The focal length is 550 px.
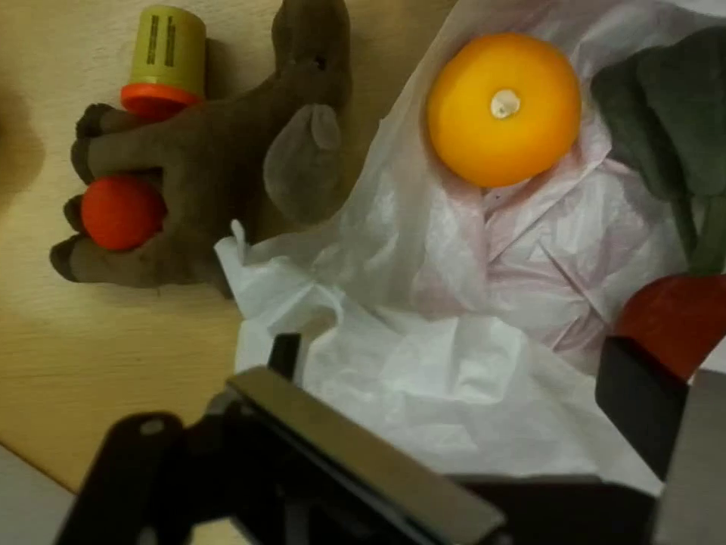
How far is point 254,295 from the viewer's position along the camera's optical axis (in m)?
0.296

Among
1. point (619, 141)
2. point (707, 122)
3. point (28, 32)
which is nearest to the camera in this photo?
point (707, 122)

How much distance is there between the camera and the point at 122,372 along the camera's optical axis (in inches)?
14.73

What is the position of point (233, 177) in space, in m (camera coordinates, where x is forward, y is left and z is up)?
(0.300, 0.071, 0.052)

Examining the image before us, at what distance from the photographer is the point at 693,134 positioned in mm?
264

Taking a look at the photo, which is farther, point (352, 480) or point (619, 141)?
point (619, 141)

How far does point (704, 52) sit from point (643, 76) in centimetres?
2.6

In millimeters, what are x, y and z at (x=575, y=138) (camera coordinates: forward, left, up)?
(301, -114, 72)

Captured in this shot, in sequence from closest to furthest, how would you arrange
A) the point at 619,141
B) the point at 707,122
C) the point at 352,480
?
1. the point at 352,480
2. the point at 707,122
3. the point at 619,141

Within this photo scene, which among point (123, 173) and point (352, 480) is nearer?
point (352, 480)

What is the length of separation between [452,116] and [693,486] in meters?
0.220

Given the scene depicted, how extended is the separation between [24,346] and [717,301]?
424 millimetres

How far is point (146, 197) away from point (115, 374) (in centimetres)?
13.8

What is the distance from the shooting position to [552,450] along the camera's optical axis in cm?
28.9

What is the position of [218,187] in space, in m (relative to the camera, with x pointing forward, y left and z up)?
(0.299, 0.079, 0.046)

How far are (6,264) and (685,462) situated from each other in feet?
1.388

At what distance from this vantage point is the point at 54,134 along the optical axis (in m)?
0.370

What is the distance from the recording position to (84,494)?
0.275 ft

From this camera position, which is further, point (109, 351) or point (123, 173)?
point (109, 351)

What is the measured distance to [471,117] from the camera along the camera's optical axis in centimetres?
27.0

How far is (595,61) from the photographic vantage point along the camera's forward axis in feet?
0.988

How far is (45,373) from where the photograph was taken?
15.11 inches

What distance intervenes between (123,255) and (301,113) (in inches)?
5.27
